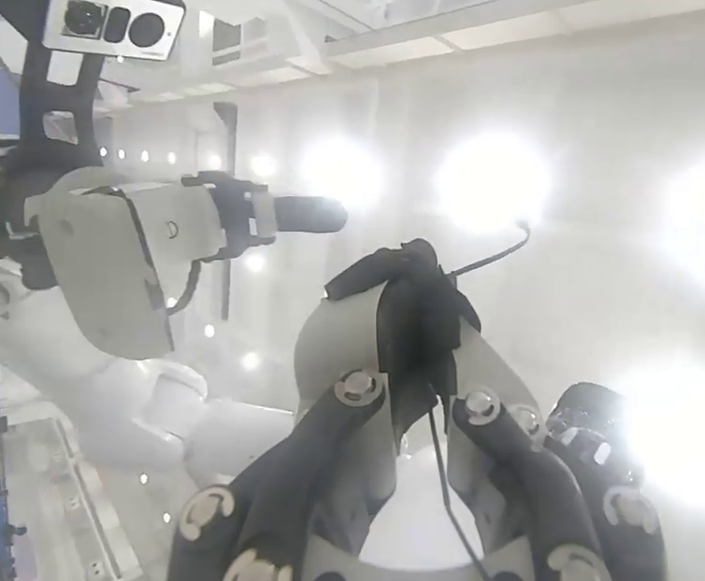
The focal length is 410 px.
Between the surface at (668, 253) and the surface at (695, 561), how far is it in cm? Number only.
373

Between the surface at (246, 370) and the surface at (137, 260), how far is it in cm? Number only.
685

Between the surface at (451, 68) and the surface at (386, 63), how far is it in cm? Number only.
97

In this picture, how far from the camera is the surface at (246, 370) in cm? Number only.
674

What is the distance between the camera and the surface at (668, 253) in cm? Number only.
407

